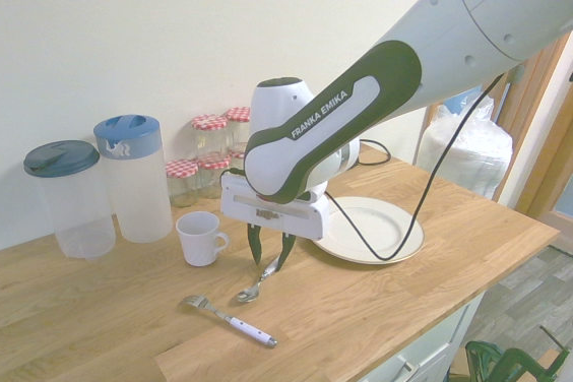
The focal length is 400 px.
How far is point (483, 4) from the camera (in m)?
0.329
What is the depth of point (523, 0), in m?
0.312
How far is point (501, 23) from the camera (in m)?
0.329
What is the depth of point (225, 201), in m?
0.730
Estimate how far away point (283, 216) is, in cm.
69.0
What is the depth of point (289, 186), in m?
0.494
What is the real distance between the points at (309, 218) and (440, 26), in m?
0.355
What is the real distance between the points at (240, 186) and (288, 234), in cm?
12.0
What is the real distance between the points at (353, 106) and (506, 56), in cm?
13.4
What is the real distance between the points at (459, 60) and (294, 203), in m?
0.332
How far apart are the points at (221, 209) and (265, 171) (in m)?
0.259
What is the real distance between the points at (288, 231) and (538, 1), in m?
0.453
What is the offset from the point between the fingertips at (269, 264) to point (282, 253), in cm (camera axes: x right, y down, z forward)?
2.2, -2.3, -4.5
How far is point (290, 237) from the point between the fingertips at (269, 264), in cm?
9.6
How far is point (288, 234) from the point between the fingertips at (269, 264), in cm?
9.9
